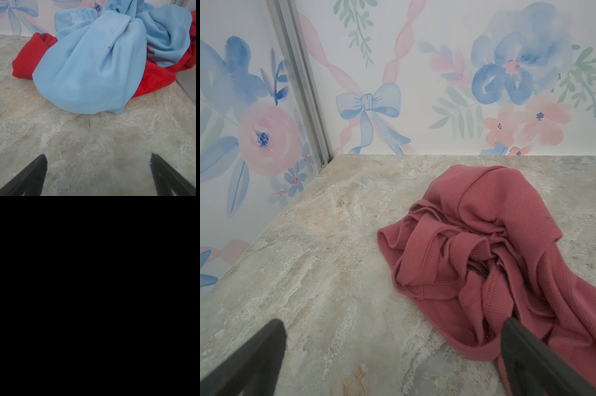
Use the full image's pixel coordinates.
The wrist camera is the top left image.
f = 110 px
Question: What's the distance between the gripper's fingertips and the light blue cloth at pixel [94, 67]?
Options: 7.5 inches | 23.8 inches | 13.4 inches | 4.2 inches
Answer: 4.2 inches

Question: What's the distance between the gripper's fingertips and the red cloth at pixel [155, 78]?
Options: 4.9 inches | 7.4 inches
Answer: 7.4 inches

